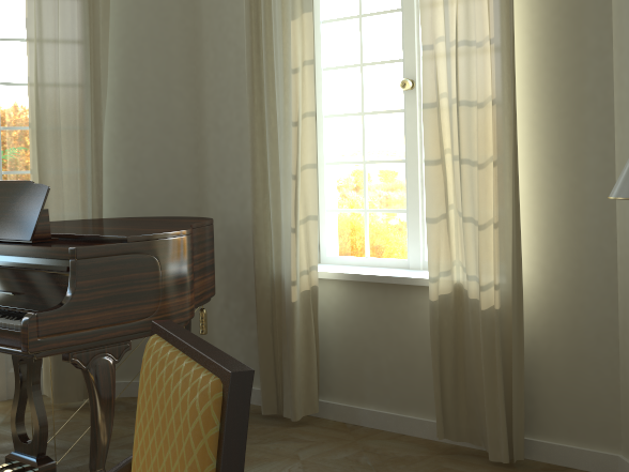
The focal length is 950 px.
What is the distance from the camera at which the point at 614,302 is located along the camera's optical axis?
4526 mm

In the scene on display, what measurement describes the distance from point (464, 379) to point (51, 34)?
322 centimetres

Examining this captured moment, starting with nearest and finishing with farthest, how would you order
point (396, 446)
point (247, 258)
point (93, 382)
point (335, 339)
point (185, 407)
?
point (185, 407) → point (93, 382) → point (396, 446) → point (335, 339) → point (247, 258)

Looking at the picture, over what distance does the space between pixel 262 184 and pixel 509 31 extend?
1700 mm

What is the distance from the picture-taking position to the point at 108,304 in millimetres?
3993

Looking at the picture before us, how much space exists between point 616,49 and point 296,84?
5.54 ft

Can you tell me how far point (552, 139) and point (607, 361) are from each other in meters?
1.06

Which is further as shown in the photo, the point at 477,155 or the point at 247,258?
the point at 247,258

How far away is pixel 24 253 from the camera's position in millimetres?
4090

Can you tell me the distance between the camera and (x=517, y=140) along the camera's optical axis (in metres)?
4.61

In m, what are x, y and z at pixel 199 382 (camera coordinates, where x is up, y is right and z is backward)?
(-0.29, -0.23, -1.87)

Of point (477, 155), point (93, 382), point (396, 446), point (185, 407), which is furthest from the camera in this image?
point (396, 446)

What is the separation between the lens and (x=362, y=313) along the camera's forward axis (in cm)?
540

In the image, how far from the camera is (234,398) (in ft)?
5.81

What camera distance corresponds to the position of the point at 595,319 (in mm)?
4589

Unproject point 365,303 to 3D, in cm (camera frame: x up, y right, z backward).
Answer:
(-37, 28, -539)

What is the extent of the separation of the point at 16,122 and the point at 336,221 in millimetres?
2186

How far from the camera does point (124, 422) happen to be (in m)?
5.54

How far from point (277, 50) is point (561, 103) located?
1675 mm

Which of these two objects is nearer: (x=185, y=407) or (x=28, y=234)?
(x=185, y=407)

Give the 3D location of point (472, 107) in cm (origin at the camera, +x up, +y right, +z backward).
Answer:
(62, 76, -467)

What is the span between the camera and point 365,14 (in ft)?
18.4

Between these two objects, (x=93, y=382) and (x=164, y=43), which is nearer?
(x=93, y=382)
